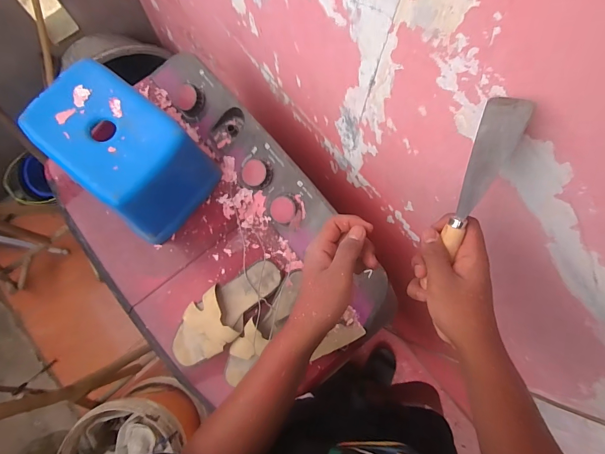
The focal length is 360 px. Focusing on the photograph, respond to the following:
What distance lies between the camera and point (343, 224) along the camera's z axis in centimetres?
40.4

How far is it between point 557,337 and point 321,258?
1.345 feet

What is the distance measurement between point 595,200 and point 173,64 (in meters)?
0.753

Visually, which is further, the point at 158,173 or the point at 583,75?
the point at 158,173

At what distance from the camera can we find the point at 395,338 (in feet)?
5.029

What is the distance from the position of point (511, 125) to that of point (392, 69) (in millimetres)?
181

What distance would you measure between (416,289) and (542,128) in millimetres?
195

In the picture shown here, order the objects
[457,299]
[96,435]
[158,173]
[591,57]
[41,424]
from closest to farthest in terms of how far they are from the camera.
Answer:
[591,57], [457,299], [158,173], [96,435], [41,424]

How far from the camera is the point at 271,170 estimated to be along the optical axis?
693 mm

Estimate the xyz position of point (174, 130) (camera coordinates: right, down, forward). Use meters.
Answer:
(-0.208, -0.155, 0.580)

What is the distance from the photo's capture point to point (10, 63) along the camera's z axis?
114.3 centimetres

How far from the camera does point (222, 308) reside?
0.647 metres

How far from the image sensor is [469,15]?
1.083 ft

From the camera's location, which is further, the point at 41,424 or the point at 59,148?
the point at 41,424

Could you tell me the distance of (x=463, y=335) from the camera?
1.118 ft

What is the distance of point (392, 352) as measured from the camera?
152.7cm

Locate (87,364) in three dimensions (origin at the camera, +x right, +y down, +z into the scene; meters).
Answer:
(-1.113, 0.710, 1.774)

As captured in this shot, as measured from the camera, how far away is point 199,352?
632mm

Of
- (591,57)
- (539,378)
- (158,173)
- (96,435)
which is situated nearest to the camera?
(591,57)

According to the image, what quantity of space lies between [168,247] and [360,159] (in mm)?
415

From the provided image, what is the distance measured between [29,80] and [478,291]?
152.5 centimetres

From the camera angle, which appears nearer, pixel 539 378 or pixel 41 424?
pixel 539 378

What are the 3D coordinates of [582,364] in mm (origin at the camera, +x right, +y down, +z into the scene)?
(416, 206, 534)
